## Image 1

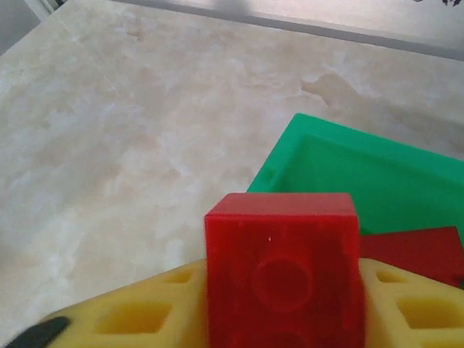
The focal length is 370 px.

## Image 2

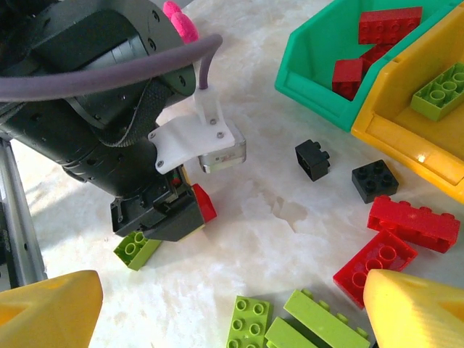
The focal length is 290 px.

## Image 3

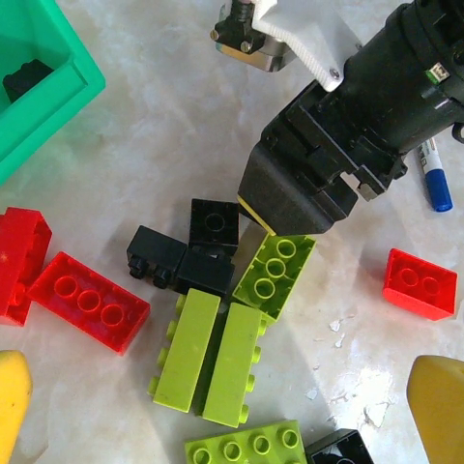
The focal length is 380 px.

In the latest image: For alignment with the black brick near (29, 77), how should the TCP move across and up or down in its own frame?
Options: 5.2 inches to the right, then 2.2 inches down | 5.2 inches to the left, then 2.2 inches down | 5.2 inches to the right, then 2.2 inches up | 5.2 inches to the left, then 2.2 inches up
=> 5.2 inches to the left, then 2.2 inches up
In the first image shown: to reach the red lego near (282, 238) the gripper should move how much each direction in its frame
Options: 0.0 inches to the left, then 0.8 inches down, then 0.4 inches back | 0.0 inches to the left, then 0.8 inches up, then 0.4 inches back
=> 0.0 inches to the left, then 0.8 inches up, then 0.4 inches back
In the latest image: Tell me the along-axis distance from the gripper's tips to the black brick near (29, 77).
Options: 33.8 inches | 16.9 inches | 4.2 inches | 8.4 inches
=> 8.4 inches
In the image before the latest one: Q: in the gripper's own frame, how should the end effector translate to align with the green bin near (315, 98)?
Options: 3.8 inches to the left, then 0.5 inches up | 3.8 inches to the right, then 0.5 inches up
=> 3.8 inches to the right, then 0.5 inches up
